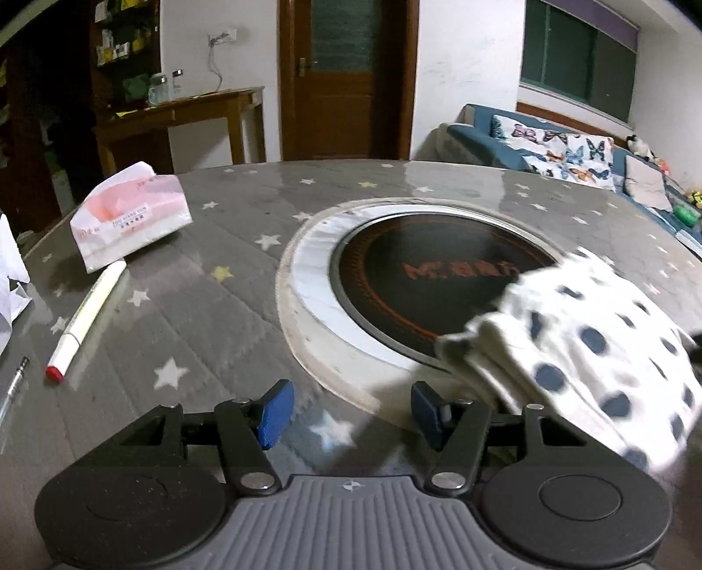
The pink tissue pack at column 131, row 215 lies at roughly 237 mm from the camera.
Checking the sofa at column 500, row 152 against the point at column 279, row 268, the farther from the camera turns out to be the sofa at column 500, row 152.
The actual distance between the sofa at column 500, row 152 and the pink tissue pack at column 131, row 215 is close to 1494 mm.
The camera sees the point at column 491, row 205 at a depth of 381 mm.
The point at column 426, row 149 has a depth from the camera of 2002 mm.
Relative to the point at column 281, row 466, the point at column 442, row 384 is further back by 41 mm.
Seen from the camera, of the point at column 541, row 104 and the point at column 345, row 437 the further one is the point at column 541, row 104.
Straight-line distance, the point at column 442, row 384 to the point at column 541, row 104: 3010 mm.
